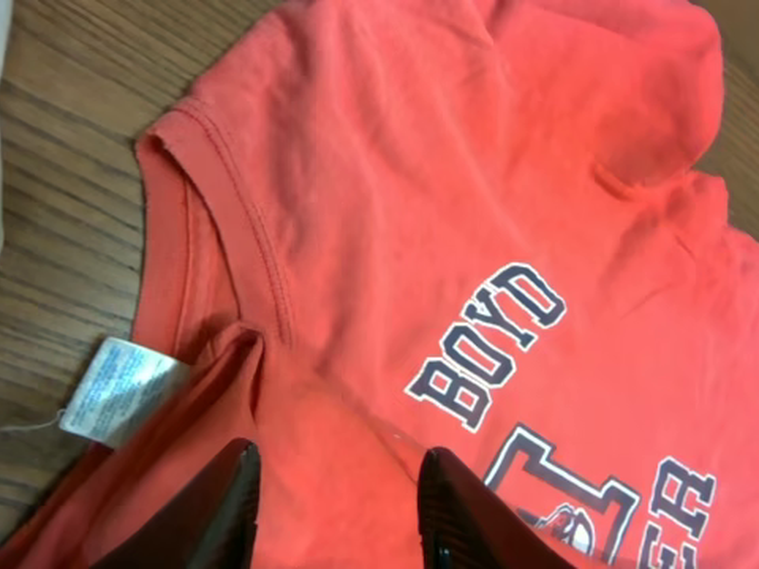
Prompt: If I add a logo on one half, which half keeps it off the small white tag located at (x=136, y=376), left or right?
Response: right

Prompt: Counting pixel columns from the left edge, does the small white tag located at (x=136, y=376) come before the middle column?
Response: yes

